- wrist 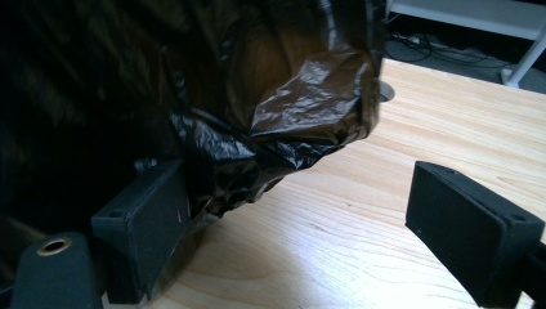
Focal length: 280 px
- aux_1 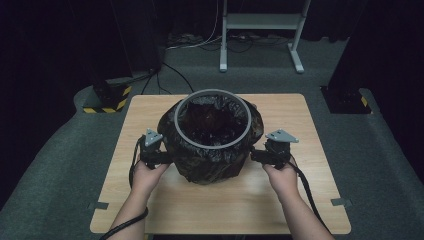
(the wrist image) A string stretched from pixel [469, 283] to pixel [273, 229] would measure 155 millimeters.
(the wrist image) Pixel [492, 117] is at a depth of 312 millimeters.
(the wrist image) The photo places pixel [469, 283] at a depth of 70 millimeters.
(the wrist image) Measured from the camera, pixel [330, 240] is 211 millimeters away.
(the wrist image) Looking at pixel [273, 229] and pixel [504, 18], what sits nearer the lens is pixel [273, 229].
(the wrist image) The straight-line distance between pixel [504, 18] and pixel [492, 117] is 1480 millimeters.
